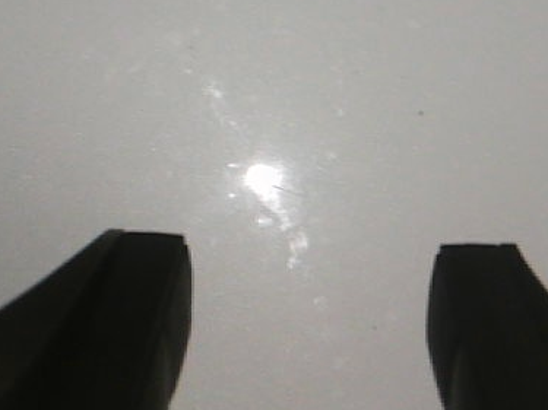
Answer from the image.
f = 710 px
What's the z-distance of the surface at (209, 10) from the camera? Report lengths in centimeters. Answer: Roughly 52.2 cm from the viewpoint.
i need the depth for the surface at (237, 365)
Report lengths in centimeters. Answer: That's 42.7 cm.
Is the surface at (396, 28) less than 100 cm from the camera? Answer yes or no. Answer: yes
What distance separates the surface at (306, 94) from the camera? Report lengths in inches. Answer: I'd say 19.1 in.
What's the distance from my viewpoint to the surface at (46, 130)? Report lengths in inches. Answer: Roughly 19.7 in.
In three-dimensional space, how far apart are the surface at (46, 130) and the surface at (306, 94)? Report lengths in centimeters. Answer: Estimated: 18.0 cm.
